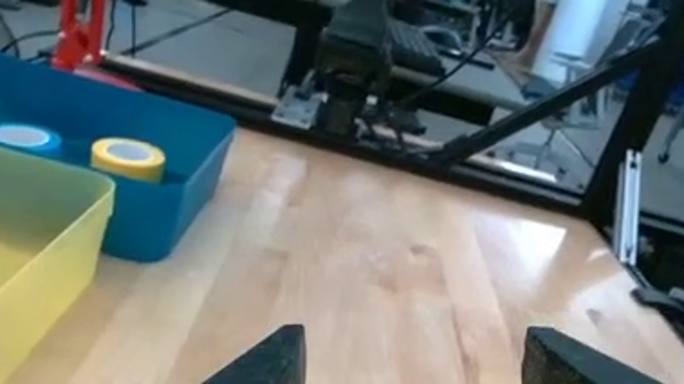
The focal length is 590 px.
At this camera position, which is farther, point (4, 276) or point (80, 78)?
point (80, 78)

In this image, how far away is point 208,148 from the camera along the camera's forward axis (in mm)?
565

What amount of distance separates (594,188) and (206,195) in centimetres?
50.9

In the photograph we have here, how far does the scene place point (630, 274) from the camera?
0.640m

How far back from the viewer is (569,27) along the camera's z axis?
3.939m

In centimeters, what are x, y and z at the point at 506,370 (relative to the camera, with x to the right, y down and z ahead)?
(12.0, 13.0, 41.4)

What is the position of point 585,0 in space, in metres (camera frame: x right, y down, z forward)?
(1.590, -1.240, 3.868)

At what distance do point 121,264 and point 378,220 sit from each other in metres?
0.267

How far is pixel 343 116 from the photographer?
2.511 ft

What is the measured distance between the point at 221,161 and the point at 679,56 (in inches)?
21.24

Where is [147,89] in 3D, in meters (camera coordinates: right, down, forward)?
(-0.242, -0.126, 0.745)

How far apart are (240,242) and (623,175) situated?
50.4cm

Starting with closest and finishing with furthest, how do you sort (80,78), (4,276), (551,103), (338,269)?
1. (4,276)
2. (338,269)
3. (80,78)
4. (551,103)

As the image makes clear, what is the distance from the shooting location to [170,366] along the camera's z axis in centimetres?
33.5

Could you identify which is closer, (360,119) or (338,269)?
(338,269)

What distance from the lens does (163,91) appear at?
75.3 cm

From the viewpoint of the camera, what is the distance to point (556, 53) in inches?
156.81

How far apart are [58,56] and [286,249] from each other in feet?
1.116

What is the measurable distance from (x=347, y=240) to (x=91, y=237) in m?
0.239

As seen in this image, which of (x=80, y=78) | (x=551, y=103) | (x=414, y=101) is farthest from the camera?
(x=414, y=101)

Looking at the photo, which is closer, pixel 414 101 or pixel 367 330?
pixel 367 330

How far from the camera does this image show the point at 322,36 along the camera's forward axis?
73.4cm

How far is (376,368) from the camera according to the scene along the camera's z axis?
380 mm
